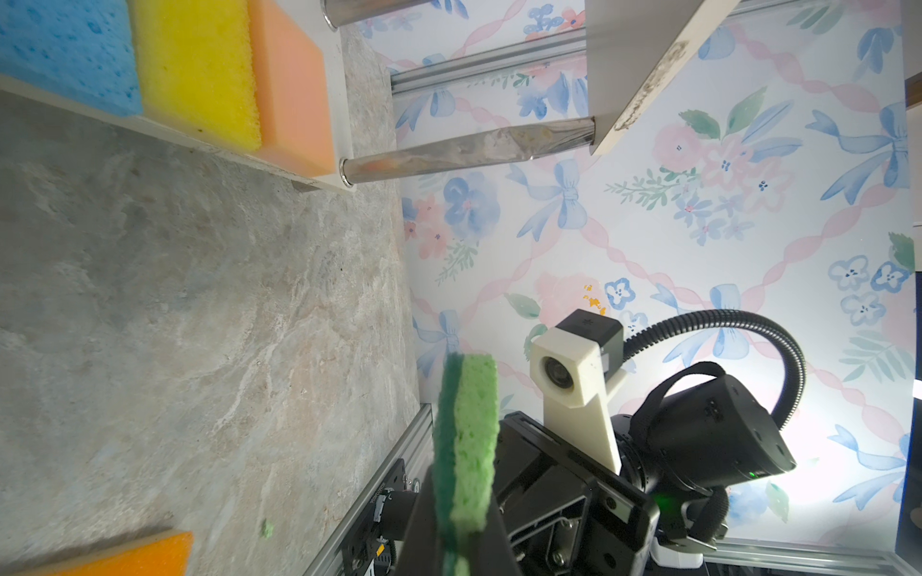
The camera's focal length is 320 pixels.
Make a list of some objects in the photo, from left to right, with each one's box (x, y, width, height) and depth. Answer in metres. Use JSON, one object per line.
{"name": "yellow sponge", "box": [130, 0, 131, 152], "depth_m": 0.183}
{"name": "orange sponge", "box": [250, 0, 87, 177], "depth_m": 0.245}

